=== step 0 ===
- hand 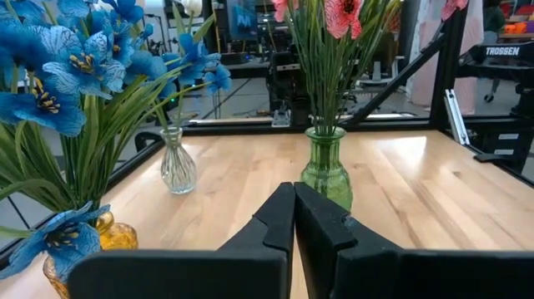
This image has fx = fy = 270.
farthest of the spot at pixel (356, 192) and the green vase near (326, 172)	the spot at pixel (356, 192)
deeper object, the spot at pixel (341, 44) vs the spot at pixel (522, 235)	the spot at pixel (522, 235)
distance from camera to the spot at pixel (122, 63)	0.195 m
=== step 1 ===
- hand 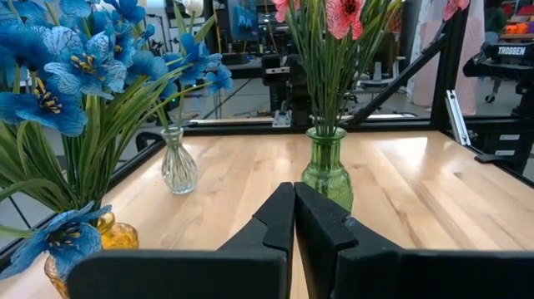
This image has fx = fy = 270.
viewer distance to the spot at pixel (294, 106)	0.748 m
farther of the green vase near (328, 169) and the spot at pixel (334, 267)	the green vase near (328, 169)
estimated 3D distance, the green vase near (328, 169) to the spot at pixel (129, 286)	0.315 m
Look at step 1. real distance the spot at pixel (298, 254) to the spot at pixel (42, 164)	0.267 m
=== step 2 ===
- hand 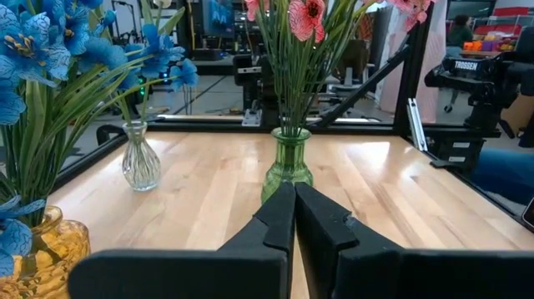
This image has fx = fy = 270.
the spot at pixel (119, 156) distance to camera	0.600 m
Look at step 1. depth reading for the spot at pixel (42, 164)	0.185 m
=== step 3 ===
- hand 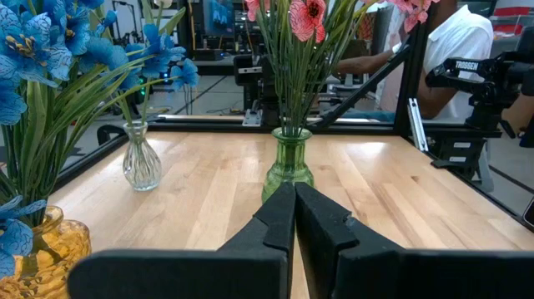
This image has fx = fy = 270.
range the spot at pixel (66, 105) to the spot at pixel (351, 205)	0.387 m
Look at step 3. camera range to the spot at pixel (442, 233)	0.373 m
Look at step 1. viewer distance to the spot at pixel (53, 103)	0.134 m
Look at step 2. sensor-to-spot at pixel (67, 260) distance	0.229 m
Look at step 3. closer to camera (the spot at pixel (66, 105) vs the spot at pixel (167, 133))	the spot at pixel (66, 105)
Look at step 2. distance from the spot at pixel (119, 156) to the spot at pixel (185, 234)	0.341 m
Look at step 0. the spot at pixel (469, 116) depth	0.754 m
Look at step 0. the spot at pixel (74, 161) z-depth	0.219 m
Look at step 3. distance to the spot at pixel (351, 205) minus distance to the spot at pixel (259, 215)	0.357 m
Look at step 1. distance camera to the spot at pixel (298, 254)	0.329 m
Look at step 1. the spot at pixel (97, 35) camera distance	0.129 m
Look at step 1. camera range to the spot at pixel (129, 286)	0.036 m
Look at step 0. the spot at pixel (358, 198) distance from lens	0.436 m
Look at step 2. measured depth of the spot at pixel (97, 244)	0.337 m
